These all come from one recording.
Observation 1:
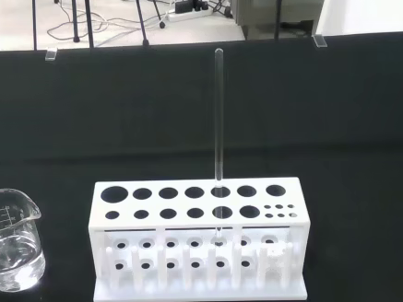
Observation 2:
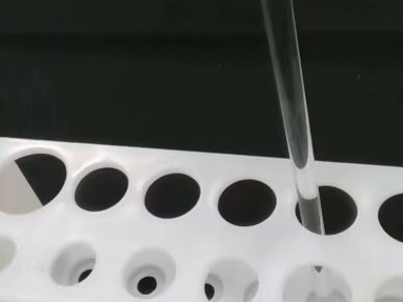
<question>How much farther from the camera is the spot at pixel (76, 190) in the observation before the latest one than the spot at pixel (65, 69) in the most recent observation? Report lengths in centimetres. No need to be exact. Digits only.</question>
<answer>32</answer>
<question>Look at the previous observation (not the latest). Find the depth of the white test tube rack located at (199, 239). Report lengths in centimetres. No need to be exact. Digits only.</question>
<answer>60</answer>
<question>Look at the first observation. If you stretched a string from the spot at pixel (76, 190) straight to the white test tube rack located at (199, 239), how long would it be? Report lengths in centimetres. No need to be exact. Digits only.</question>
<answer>22</answer>
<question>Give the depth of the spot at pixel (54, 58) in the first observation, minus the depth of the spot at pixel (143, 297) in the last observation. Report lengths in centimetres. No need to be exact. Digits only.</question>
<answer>81</answer>
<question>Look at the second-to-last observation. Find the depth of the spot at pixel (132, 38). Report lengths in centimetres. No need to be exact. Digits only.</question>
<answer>277</answer>
